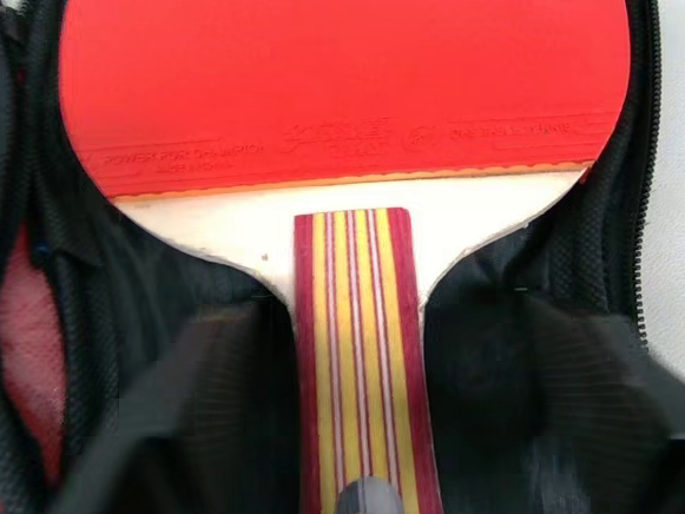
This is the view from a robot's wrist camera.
The table tennis paddle at (346, 101) is how far from the camera? (in m)
Answer:
about 0.117 m
The spot at (37, 53) is less than 0.22 m from camera, true?
Answer:
yes
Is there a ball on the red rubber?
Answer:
No, there isn't.
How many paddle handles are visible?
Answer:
Just one.
How far does the camera sit from the spot at (496, 388)? (in m)
Answer:
about 0.098 m
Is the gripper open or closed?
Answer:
The gripper looks open, with its blurry fingers spread apart on either side.
